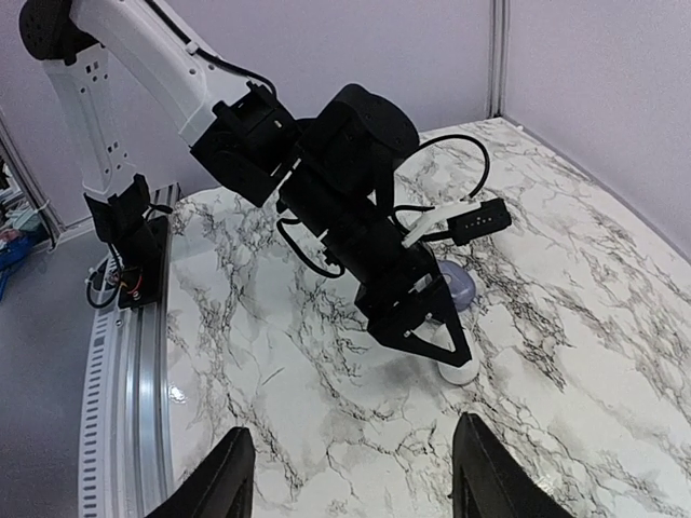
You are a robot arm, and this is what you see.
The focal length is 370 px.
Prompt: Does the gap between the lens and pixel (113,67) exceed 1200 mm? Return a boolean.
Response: False

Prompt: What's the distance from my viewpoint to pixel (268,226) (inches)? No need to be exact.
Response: 22 in.

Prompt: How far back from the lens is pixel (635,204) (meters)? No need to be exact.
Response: 0.48 m.

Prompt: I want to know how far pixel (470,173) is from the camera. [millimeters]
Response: 583 mm.

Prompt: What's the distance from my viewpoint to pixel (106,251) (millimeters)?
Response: 570 mm.

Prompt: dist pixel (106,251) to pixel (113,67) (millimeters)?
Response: 324 mm.

